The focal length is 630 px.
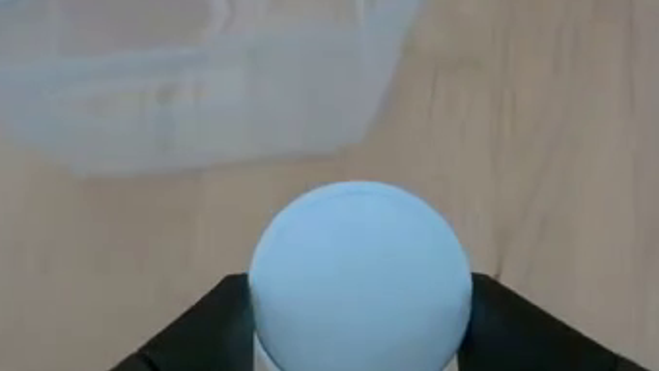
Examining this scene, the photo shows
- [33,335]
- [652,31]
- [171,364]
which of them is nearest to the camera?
[171,364]

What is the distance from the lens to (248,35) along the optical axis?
0.23m

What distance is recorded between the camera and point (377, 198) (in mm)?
105

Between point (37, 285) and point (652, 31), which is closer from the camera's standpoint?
point (37, 285)

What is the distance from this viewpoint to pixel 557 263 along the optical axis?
0.665 ft

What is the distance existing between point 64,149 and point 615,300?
7.13 inches

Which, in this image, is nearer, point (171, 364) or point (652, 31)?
point (171, 364)

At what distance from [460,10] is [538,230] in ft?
0.29

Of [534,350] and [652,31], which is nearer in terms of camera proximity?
[534,350]

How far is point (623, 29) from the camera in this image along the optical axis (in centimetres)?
23.4

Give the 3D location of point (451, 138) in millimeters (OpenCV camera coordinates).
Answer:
(41, -16, 219)

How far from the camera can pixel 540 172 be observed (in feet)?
0.70

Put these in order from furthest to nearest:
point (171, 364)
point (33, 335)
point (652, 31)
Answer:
1. point (652, 31)
2. point (33, 335)
3. point (171, 364)

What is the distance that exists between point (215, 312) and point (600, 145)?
0.562 ft

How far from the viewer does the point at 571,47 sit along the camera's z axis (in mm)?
231

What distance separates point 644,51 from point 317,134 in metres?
0.12

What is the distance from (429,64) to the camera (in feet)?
0.75

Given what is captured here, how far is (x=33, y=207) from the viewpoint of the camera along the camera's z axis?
8.30 inches

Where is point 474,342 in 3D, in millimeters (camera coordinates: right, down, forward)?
(21, 23, 93)

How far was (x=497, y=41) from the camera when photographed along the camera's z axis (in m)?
0.23

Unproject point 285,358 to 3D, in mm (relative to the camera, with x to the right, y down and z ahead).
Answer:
(-7, 27, 97)

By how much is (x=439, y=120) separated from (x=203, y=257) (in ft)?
0.31
